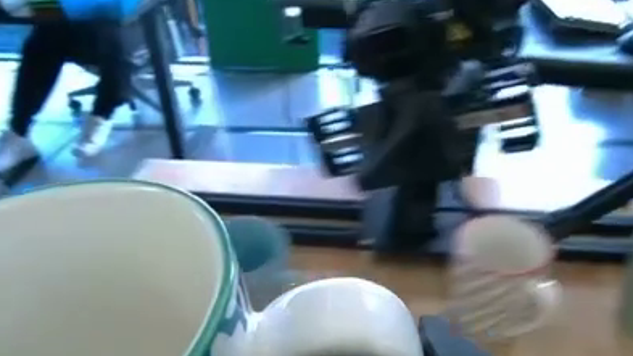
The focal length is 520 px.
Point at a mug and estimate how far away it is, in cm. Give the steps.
Location: (504, 290)
Edges: (504, 216), (504, 337)
Span in pixels = 337 - 216 = 121 px
Physical span ≈ 11.4 cm
Distance from the camera = focal length * physical span / span in pixels = 520 * 11.4 / 121 = 49.0 cm
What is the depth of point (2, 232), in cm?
12.4
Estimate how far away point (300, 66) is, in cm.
329.5
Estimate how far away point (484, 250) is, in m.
0.47
